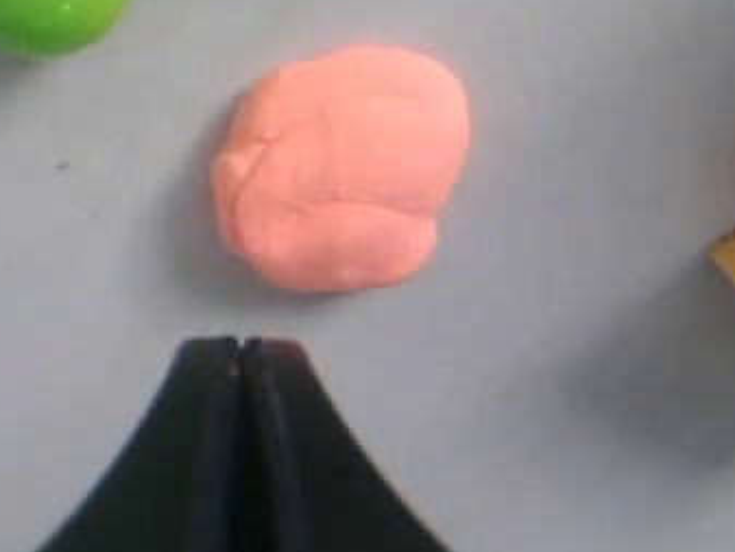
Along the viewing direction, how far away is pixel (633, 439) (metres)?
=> 0.247 metres
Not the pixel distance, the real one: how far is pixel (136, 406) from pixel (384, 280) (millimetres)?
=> 60 millimetres
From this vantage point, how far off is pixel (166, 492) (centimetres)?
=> 8.5 centimetres
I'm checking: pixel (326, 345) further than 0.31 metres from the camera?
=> nope
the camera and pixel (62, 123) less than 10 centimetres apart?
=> nope
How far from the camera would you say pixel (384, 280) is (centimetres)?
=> 20.9 centimetres
